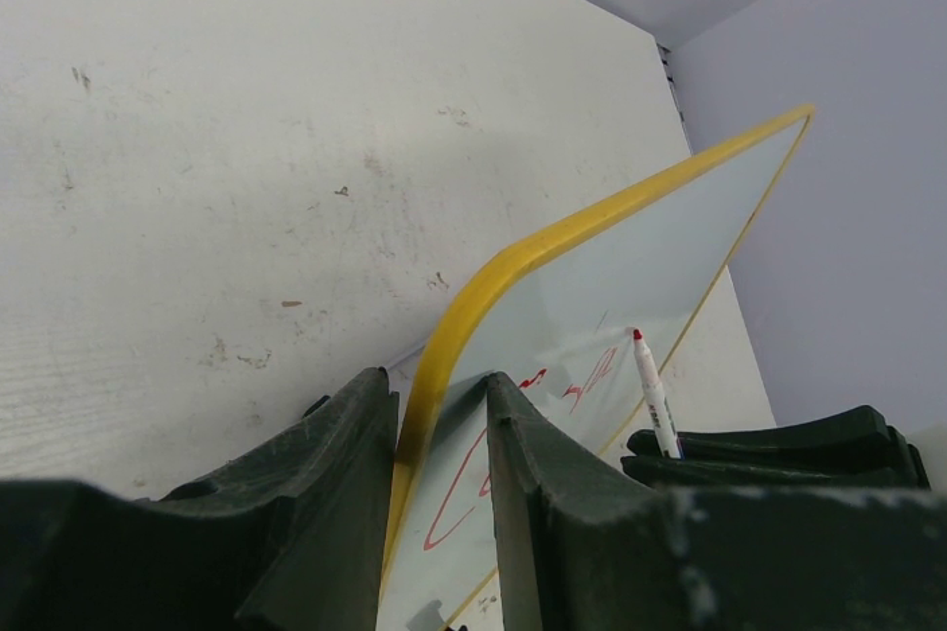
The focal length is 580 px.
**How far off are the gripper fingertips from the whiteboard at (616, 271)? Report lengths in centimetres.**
7.4

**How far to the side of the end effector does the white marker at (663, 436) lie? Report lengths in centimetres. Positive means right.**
11.2

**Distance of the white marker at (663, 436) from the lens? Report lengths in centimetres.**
30.1

